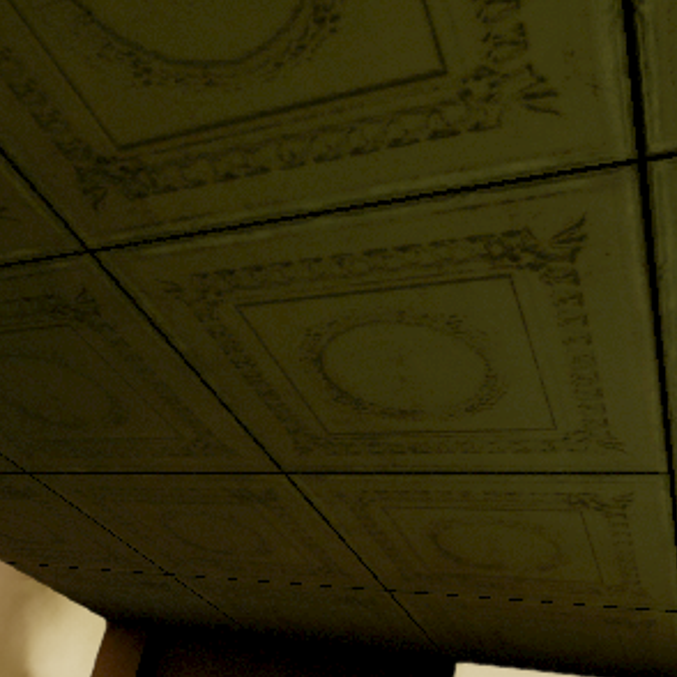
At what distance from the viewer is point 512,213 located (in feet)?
3.92

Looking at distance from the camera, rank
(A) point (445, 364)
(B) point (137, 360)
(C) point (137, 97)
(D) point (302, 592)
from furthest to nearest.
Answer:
1. (D) point (302, 592)
2. (B) point (137, 360)
3. (A) point (445, 364)
4. (C) point (137, 97)

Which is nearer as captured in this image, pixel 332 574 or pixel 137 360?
pixel 137 360

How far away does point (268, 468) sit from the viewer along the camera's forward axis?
218 centimetres

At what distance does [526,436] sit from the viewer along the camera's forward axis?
5.86 ft

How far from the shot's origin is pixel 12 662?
14.7 feet

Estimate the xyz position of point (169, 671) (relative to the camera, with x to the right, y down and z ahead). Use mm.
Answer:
(-945, 1797, 4113)

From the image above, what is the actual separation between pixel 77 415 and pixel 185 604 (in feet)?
6.35

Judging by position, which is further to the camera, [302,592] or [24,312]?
[302,592]

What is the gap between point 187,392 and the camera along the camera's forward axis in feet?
6.12

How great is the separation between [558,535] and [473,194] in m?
1.38

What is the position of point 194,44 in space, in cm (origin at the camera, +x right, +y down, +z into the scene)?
(-21, -42, 100)

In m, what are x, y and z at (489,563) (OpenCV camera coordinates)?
(0.47, 0.71, 2.51)

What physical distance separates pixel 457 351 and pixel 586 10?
770 mm

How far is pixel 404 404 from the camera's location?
1749 millimetres

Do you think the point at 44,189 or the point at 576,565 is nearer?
the point at 44,189

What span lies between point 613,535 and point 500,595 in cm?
71

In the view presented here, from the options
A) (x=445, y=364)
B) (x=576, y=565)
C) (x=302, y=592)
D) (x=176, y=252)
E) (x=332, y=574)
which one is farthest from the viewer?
(x=302, y=592)

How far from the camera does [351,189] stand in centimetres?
120

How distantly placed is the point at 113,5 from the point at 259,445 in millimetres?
1334

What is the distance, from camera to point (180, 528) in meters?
2.75

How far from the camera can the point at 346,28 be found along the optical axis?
3.13 feet

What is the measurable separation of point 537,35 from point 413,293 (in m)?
0.57
